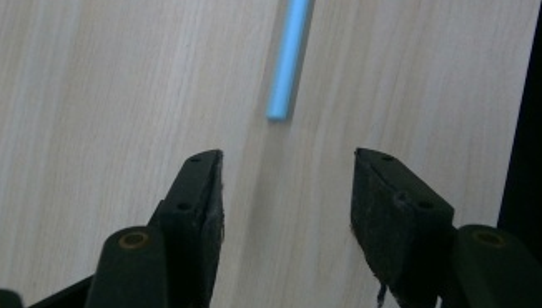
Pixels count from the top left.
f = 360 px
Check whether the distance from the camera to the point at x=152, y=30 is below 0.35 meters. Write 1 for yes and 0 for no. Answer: 1
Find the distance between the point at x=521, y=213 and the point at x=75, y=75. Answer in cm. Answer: 20 centimeters
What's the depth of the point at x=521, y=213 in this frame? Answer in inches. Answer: 6 inches
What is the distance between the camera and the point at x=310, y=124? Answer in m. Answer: 0.15 meters
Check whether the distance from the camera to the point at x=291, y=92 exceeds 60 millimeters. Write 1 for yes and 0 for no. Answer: 1
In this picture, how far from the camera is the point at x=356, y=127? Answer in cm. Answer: 15 centimeters
